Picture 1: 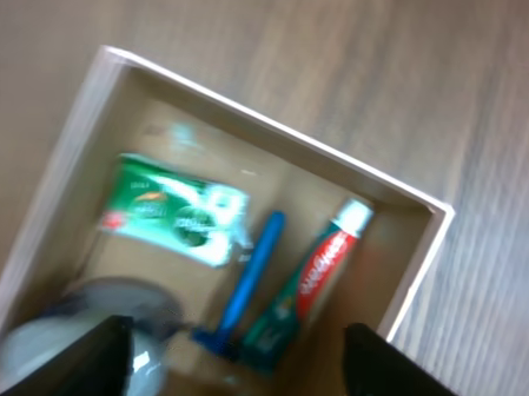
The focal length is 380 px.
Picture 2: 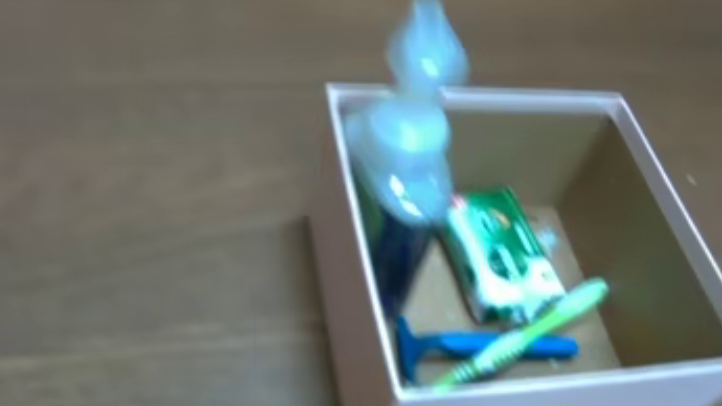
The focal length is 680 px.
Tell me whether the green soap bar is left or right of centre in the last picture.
right
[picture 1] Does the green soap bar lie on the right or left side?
left
